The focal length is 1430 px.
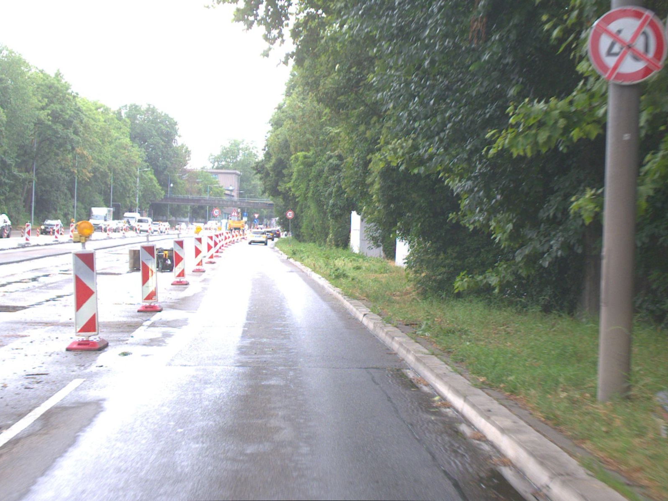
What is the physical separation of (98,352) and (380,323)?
6279mm

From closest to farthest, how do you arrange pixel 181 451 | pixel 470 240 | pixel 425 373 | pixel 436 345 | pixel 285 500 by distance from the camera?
pixel 285 500, pixel 181 451, pixel 425 373, pixel 436 345, pixel 470 240

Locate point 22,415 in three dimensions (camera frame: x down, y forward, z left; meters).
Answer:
(1.35, 11.73, 2.56)

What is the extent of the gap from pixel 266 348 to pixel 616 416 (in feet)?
27.8

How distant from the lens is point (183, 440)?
1038 cm

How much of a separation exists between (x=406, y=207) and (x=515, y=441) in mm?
16904

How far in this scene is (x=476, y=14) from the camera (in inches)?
700

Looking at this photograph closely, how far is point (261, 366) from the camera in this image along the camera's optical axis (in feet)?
52.7

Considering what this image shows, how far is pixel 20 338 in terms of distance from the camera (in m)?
19.1

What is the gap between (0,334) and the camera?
1971 centimetres

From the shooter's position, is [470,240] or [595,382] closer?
[595,382]

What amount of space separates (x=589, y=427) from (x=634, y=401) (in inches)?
40.6

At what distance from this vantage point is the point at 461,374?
1397cm

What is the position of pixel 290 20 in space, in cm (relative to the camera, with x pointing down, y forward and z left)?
(-523, 3272, 99)

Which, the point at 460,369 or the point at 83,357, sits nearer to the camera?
the point at 460,369

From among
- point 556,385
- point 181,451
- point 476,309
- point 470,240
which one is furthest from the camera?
point 470,240

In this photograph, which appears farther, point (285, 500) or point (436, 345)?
point (436, 345)

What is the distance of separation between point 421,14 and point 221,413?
30.2 ft

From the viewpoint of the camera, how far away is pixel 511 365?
13832 millimetres

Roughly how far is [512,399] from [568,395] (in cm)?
47

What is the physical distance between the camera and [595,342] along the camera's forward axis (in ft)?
50.6

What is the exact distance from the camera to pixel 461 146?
2000cm

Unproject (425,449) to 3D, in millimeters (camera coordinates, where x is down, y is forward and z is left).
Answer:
(1406, 10223, -650)
